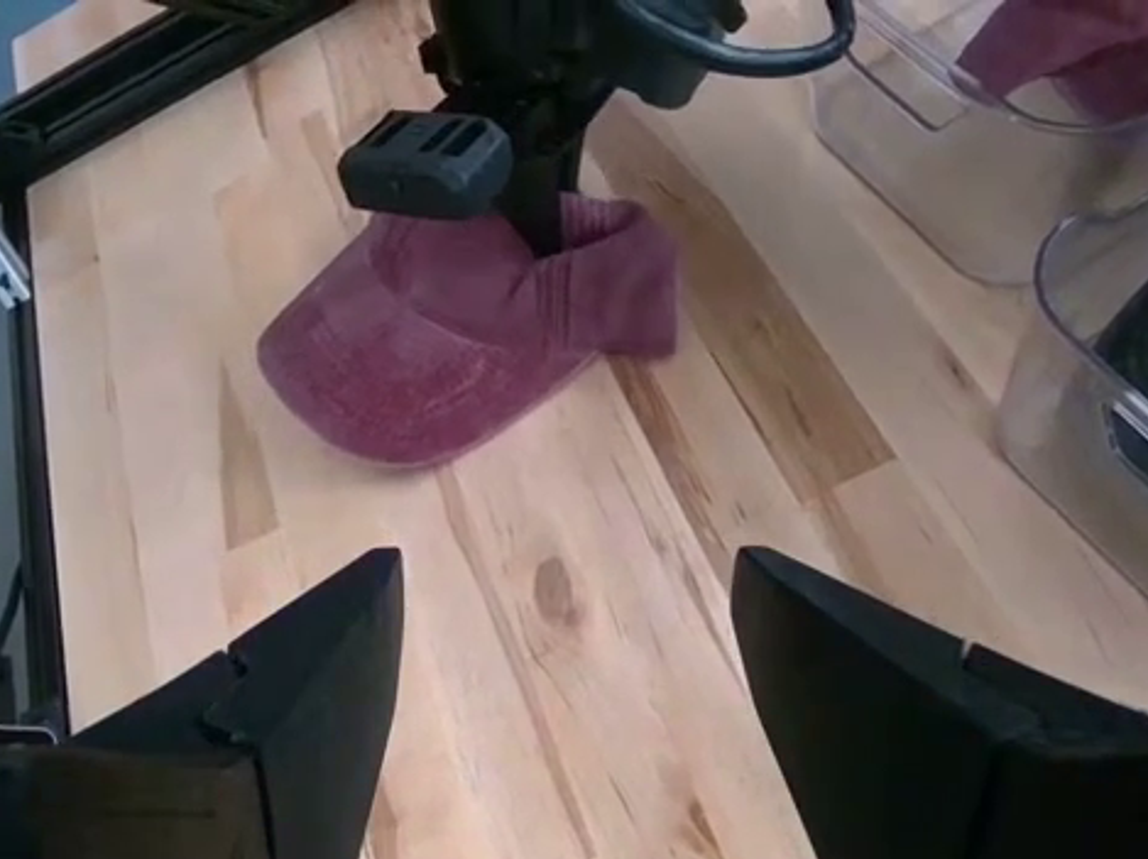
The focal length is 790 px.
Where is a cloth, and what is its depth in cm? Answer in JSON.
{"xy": [1141, 57], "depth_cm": 26.7}
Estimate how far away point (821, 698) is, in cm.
8.3
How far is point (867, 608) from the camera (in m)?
0.084
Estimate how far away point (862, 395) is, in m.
0.338
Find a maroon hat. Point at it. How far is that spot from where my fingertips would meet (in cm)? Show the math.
Where the fingertips would meet: at (584, 576), depth ≈ 10.9 cm
Maroon hat: at (439, 329), depth ≈ 36.2 cm
Ahead = object depth − fingertip depth = 36.2 − 10.9 = 25.3 cm
Right of the fingertips ≈ -4.2 cm
Down from the fingertips ≈ -7.0 cm
Straight-line distance = √(ahead² + right² + down²) = √(25.3² + (-4.2)² + (-7.0)²) = 26.6 cm
